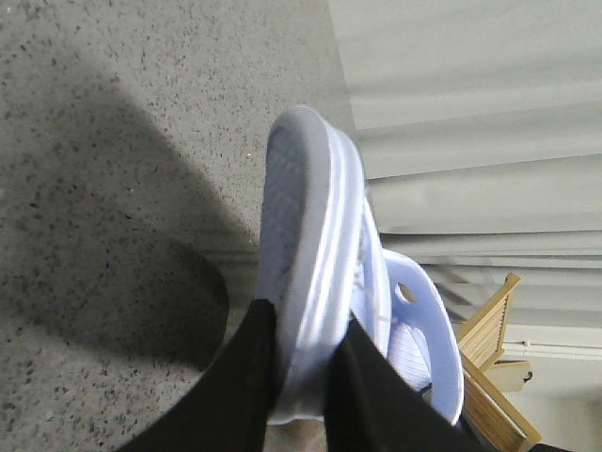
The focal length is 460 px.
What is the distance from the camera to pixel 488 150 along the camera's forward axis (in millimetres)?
739

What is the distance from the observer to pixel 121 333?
19.8cm

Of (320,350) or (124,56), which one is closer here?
(320,350)

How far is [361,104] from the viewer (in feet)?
2.285

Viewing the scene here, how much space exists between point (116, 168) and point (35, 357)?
0.078 m

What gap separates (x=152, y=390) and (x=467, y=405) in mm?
923

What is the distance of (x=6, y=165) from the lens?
147 millimetres

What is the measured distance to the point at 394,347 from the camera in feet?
0.577

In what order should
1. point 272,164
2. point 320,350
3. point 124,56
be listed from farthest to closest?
1. point 124,56
2. point 272,164
3. point 320,350

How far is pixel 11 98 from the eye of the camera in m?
0.150

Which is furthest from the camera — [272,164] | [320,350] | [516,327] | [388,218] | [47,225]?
[516,327]

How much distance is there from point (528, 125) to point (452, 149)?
0.112 meters

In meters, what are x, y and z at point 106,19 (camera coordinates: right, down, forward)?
(-0.080, -0.077, 0.192)

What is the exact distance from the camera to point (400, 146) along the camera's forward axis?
2.534ft

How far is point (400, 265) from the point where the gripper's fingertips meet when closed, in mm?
76

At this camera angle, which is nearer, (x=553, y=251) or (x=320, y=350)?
(x=320, y=350)

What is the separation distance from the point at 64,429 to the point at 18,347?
0.129 feet

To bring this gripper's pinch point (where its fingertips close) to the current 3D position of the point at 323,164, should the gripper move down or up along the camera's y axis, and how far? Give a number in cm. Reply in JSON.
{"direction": "up", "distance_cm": 4.3}

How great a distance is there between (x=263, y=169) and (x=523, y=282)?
948mm

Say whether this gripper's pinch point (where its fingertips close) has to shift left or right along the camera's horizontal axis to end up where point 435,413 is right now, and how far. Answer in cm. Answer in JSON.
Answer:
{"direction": "right", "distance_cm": 2.1}

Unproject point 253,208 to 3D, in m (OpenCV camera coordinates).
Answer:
(-0.035, 0.001, 0.335)

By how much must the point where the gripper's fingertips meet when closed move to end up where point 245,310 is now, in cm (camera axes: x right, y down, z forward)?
(-3.8, 3.7, 20.0)

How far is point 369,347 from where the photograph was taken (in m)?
0.092

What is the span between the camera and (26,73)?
155mm

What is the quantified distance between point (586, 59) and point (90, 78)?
0.625m

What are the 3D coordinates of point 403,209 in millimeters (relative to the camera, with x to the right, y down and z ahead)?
(200, 5, 906)

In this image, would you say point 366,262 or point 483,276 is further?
point 483,276
